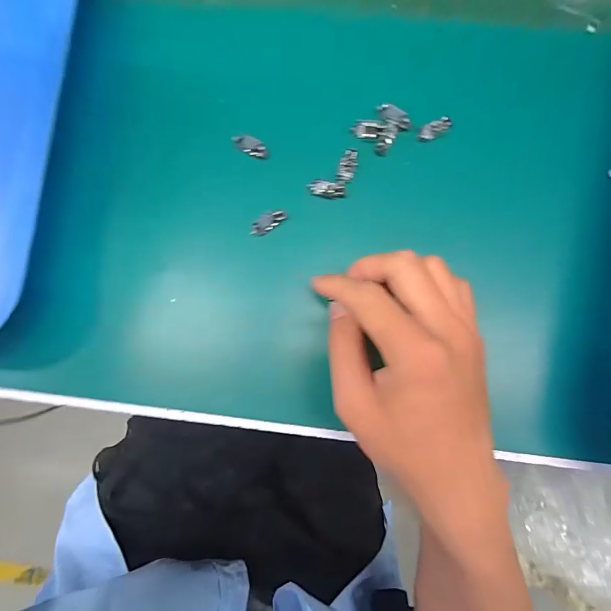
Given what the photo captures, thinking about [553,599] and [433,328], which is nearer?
[433,328]

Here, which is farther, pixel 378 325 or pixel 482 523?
pixel 482 523

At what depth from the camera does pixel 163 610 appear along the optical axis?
0.21 meters

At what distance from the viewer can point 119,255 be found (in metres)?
0.33

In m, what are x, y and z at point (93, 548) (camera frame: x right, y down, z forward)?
(-0.194, 0.222, 0.343)

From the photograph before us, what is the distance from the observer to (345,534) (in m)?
0.38

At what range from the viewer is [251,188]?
1.275ft

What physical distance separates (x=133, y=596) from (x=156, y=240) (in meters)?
0.27

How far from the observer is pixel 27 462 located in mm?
1355

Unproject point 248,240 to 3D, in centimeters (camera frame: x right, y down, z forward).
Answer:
(-6.2, -7.1, 40.6)

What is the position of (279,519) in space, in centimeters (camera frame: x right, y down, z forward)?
(-2.4, 20.1, 35.2)

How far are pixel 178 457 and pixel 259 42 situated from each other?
376 millimetres

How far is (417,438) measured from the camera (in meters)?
0.18

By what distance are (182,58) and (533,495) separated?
0.80 m

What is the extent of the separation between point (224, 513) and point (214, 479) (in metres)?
0.03

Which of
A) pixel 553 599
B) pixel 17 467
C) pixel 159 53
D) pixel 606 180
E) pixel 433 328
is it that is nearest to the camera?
pixel 433 328

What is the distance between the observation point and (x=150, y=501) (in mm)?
344

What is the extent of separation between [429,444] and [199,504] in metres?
0.25

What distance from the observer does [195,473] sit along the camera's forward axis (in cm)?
34.9

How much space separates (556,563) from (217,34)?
88.0 centimetres

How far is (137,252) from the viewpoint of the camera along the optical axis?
1.149ft

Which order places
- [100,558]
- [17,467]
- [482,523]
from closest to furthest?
[482,523] → [100,558] → [17,467]

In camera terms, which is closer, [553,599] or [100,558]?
[100,558]
